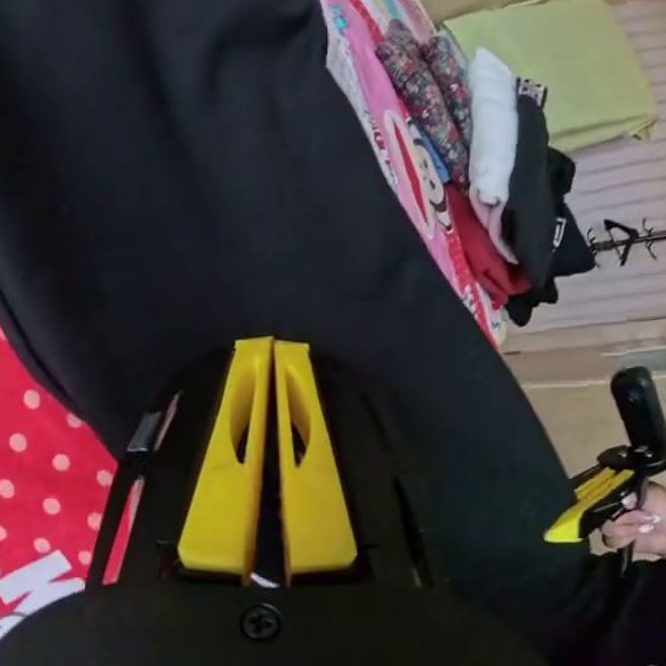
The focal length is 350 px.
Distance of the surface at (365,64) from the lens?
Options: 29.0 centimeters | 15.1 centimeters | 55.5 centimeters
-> 55.5 centimeters
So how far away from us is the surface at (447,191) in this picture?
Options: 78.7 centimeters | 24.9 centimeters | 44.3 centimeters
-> 78.7 centimeters
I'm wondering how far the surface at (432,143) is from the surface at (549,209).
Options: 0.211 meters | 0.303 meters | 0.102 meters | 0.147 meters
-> 0.303 meters
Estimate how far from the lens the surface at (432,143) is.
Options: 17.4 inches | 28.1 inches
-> 28.1 inches
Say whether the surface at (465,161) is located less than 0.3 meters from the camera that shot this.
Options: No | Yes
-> No
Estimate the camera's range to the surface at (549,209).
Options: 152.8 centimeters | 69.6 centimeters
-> 69.6 centimeters
